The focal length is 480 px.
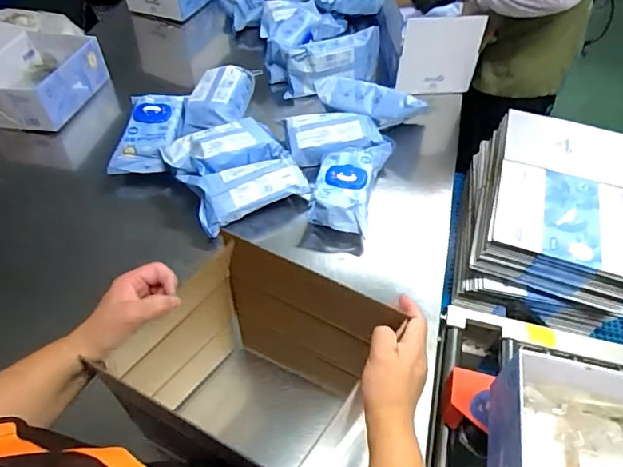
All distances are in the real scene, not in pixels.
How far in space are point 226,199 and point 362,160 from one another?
28.6 centimetres

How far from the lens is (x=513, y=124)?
1.130 metres

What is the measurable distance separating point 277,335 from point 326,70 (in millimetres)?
727

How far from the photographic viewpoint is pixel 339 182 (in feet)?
3.090

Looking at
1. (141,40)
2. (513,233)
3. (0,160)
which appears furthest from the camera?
(141,40)

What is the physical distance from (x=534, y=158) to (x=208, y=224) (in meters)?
0.722

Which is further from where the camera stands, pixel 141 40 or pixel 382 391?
pixel 141 40

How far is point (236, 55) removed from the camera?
4.817 feet

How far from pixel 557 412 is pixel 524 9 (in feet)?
2.778

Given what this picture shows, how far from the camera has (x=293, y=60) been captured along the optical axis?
1.168m

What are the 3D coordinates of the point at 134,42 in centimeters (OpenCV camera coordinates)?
(-59.3, -63.8, 161.8)

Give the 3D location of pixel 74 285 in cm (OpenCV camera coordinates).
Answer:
(-45.8, 10.1, 93.4)

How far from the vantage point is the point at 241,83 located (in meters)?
1.139

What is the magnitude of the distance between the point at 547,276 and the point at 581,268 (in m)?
0.064

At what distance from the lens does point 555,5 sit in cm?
100.4

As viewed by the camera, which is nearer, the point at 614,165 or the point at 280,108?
the point at 614,165

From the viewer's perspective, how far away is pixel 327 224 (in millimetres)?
940

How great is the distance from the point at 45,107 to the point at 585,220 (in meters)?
1.164

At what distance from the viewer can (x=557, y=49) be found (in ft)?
3.732

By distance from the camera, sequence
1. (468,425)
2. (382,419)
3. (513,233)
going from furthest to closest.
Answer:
(513,233) → (468,425) → (382,419)

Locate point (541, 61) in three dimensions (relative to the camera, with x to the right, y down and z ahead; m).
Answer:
(0.558, -0.416, 1.172)

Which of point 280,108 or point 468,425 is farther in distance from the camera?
point 280,108

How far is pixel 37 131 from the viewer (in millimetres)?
1112
